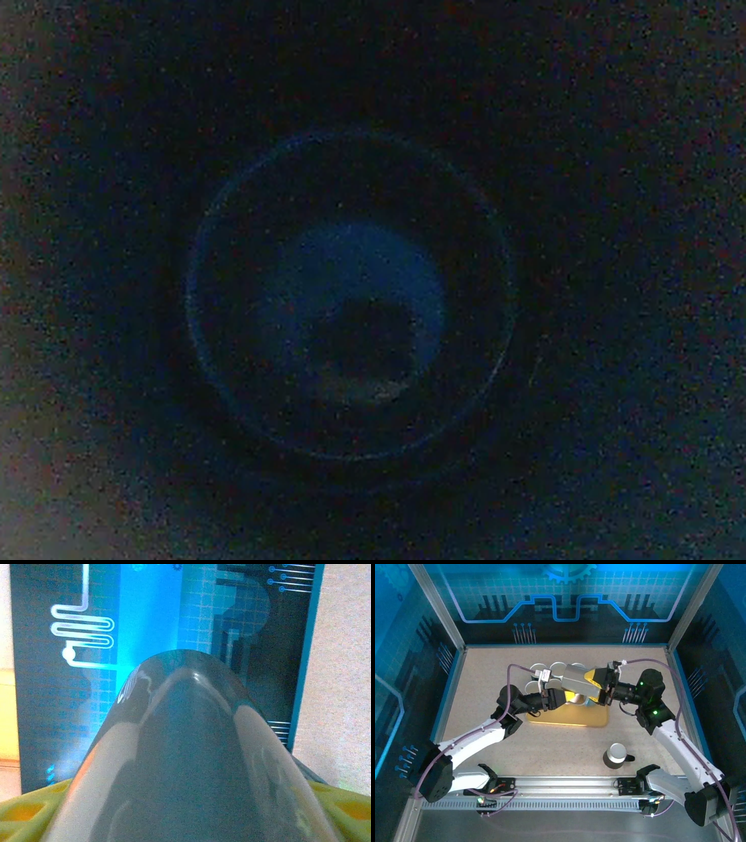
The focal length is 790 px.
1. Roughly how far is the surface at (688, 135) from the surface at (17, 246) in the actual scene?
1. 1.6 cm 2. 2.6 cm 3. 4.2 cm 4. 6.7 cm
4
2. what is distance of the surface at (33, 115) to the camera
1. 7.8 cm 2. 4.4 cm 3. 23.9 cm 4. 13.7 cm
1
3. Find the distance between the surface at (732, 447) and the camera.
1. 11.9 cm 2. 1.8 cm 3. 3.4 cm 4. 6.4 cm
4
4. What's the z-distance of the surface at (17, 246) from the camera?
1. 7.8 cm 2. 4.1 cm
1
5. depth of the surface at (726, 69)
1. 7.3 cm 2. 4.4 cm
1
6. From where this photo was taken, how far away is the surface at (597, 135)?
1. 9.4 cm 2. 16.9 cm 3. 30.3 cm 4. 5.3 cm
1
